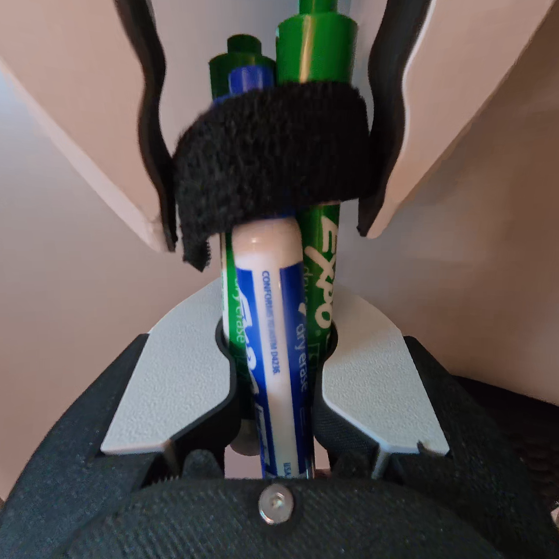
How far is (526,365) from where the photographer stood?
0.203 m

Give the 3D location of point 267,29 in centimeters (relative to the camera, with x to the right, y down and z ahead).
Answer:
(-0.6, -11.5, 14.7)

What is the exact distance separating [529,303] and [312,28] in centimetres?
20.6

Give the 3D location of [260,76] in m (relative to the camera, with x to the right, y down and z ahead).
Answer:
(-0.004, -0.039, 0.060)

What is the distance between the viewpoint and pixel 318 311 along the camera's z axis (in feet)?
0.280

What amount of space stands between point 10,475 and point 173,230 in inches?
15.32

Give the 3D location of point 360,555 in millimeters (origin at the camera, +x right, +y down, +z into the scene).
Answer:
(12, 41, 41)

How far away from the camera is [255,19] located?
146 millimetres

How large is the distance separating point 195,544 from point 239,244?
0.054 metres

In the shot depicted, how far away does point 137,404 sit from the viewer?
0.224 ft

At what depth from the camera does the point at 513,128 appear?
0.154 m

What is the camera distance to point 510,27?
5.2 cm

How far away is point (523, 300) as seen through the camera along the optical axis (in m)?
0.186

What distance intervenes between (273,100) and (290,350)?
5.3 centimetres

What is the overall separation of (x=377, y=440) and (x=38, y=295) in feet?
0.789

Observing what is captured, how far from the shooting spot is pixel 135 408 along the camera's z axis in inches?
2.66

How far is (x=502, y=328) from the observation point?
194 millimetres

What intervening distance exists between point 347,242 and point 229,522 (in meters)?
0.156
